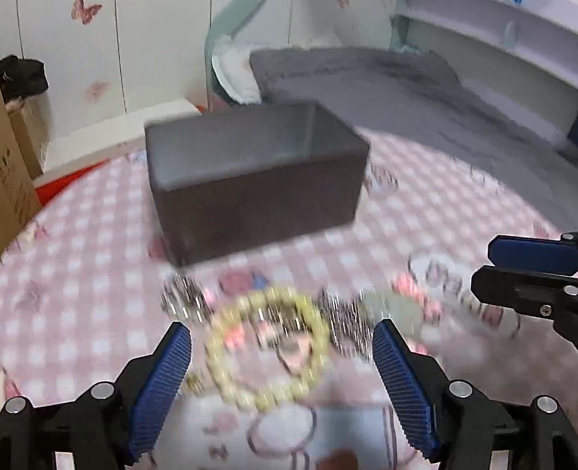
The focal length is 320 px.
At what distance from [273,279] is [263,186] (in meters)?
0.059

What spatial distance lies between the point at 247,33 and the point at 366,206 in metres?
1.309

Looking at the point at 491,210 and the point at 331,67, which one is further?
the point at 331,67

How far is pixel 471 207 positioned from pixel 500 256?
0.495 feet

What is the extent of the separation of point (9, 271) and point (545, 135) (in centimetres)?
174.2

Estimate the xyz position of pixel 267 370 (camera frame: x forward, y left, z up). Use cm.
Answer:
(15.9, 1.1, -7.0)

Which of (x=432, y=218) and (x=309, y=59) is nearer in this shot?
(x=432, y=218)

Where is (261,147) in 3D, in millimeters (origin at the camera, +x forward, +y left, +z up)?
(273, 24, 76)

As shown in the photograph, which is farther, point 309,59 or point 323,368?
point 309,59

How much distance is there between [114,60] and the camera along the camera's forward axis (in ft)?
3.301

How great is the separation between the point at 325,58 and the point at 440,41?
824 mm

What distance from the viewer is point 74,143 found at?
98.0cm

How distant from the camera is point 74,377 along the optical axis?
0.139 m

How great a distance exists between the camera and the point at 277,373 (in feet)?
0.518

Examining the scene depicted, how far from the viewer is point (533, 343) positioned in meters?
0.169

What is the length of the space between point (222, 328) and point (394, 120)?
902mm

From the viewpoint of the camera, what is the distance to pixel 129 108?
1172mm

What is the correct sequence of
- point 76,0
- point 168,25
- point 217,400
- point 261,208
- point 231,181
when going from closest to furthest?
1. point 217,400
2. point 231,181
3. point 261,208
4. point 76,0
5. point 168,25

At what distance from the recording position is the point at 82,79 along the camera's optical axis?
0.972 metres

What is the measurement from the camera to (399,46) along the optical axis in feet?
5.390

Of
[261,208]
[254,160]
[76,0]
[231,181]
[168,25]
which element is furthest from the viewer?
[168,25]

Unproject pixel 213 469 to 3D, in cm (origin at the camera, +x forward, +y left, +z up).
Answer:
(11.7, 3.4, -10.7)

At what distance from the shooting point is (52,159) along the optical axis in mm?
898
